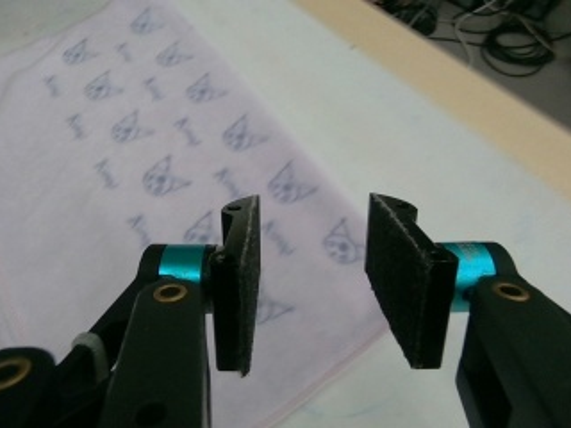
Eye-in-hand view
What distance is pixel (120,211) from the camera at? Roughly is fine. 24 cm
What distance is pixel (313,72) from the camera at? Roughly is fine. 30 cm
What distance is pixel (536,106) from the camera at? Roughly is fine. 114 cm
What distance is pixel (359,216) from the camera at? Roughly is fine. 24 cm
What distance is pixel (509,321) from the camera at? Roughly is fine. 6 cm
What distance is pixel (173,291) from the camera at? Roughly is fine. 7 cm
